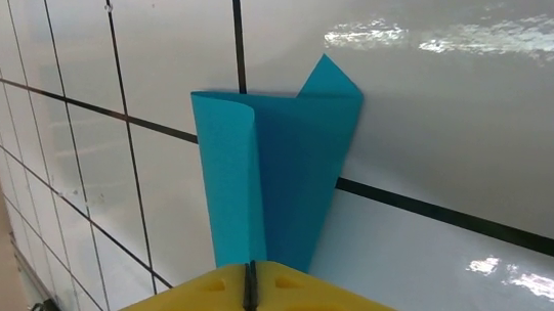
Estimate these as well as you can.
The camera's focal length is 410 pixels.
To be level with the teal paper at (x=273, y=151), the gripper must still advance 4 cm.
